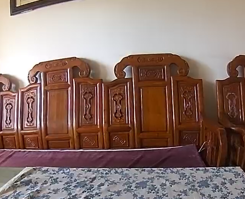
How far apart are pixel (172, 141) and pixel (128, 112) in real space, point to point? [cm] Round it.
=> roughly 36 centimetres
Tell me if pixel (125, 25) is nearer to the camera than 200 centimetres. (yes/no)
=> yes
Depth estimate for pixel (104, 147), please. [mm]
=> roughly 1648 millimetres
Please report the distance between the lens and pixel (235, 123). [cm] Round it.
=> roughly 151 centimetres
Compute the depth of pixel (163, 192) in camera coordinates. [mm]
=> roughly 756 millimetres
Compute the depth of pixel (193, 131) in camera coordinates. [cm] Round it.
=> roughly 156 centimetres
